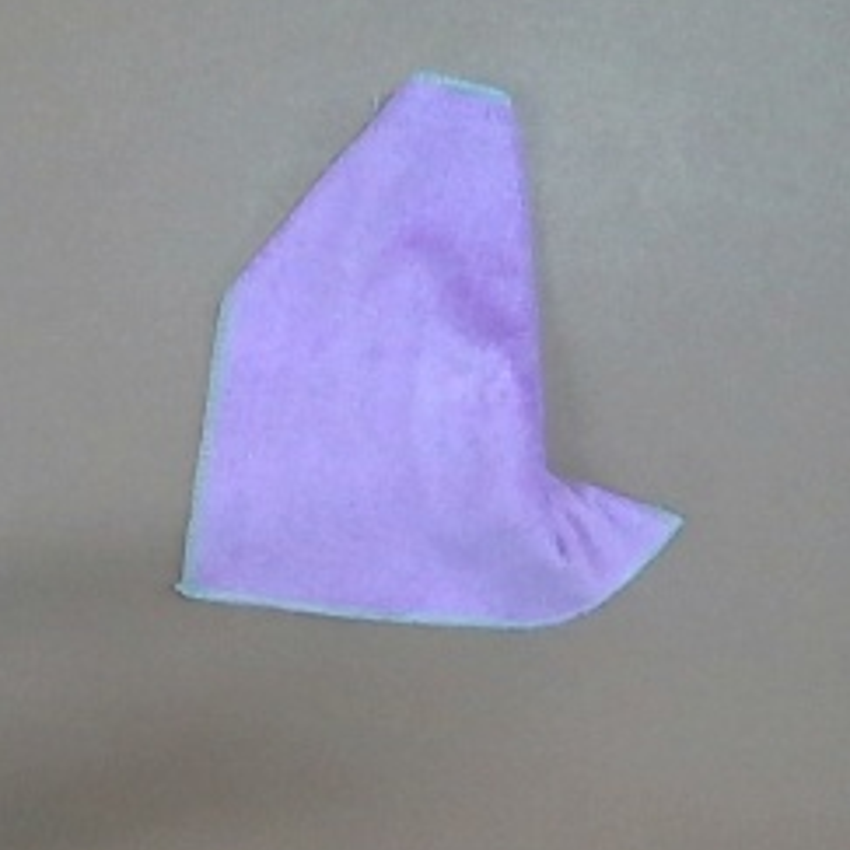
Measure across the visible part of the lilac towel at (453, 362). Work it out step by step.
Real span ~ 23.3 cm
Opposite edges: (420, 624), (489, 90)
Span in pixels = sqrt((489 - 420)**2 + (624 - 90)**2) = 538 px
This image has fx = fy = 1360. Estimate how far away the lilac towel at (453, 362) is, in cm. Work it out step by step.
Distance from the camera = focal length * real span / span in pixels = 1360 * 23.3 / 538 = 58.9 cm
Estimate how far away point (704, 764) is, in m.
0.64
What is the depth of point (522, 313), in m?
0.59
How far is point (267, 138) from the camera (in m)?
0.58
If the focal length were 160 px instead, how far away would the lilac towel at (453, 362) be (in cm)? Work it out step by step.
Distance from the camera = focal length * real span / span in pixels = 160 * 23.3 / 538 = 6.9 cm
